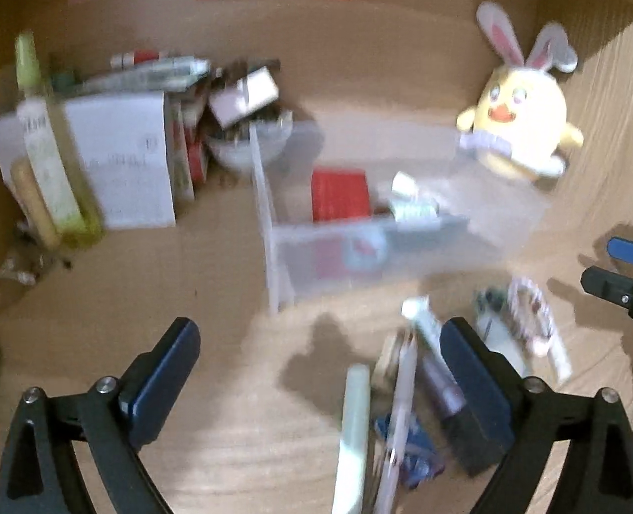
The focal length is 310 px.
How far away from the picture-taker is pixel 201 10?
25.6 cm

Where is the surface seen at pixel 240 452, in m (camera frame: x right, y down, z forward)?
(-0.045, 0.117, 0.151)

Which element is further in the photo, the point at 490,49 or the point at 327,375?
the point at 490,49

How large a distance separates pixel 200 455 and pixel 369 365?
0.126m

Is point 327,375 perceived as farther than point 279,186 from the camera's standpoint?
No

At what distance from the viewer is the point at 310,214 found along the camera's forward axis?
30.5cm

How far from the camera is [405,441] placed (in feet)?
0.475

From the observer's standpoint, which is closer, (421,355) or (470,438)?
(470,438)

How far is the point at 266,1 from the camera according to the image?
0.875 feet

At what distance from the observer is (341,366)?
19.7 centimetres

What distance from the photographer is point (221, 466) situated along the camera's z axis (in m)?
0.143

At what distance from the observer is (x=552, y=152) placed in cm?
31.2

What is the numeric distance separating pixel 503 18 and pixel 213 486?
599 mm

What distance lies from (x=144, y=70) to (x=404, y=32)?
0.332 metres

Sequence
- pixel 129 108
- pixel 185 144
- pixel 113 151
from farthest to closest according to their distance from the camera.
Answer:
pixel 185 144 → pixel 113 151 → pixel 129 108

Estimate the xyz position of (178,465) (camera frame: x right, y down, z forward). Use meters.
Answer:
(-0.082, 0.126, 0.138)

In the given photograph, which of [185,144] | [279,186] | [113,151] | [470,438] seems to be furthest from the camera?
[279,186]

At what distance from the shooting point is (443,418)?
16.6 centimetres

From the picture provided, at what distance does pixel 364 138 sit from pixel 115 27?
345mm

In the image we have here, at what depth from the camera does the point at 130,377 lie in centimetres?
6.9

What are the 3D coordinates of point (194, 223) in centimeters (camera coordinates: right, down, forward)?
(-12.2, -3.2, 28.8)

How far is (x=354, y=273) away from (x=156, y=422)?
172 mm

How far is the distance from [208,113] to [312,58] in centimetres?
15.4
